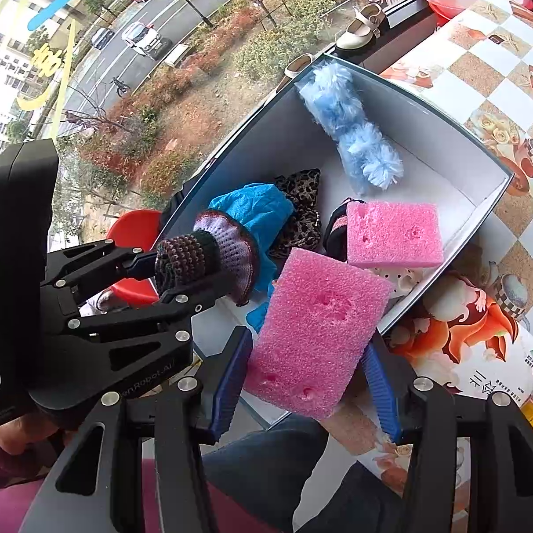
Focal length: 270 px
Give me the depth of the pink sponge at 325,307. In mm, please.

Roughly 106 millimeters.

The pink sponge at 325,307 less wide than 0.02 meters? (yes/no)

No.

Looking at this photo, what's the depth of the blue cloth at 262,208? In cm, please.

Roughly 22.2 centimeters.

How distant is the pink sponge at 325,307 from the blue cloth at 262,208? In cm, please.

Roughly 13.9 centimeters.

